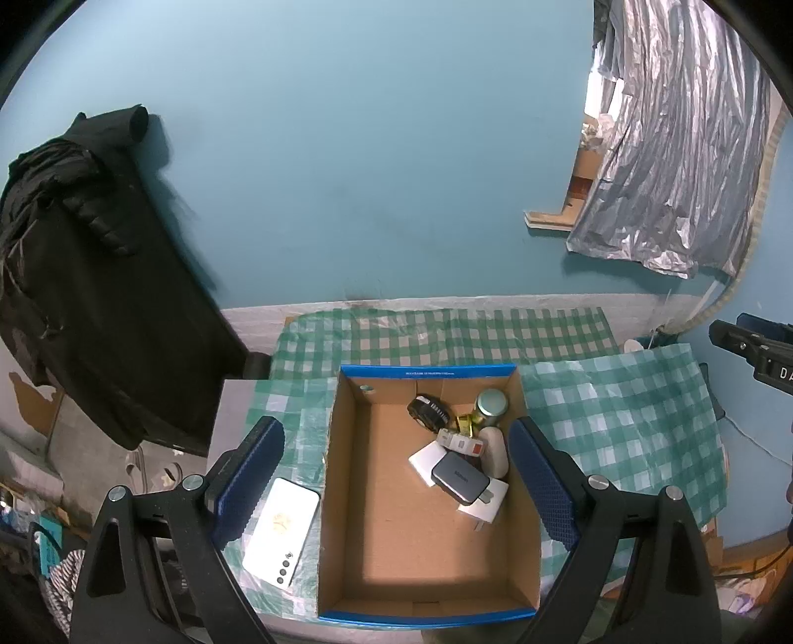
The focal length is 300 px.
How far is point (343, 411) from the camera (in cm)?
37.8
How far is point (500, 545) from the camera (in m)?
0.315
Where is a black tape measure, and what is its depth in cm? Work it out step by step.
Position in the image: (429, 410)
Edges: (414, 398), (446, 426)
Apparent span = √((446 - 414)² + (426 - 398)²) = 43 px
Physical span ≈ 5.7 cm
Depth = focal length × physical span / apparent span = 300 × 5.7 / 43 = 39.8 cm
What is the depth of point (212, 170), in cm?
56.9
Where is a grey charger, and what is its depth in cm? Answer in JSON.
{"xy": [459, 478], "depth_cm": 32.0}
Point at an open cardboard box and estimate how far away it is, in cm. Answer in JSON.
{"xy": [397, 555], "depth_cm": 31.8}
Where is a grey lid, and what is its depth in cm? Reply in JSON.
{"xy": [492, 404], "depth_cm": 37.7}
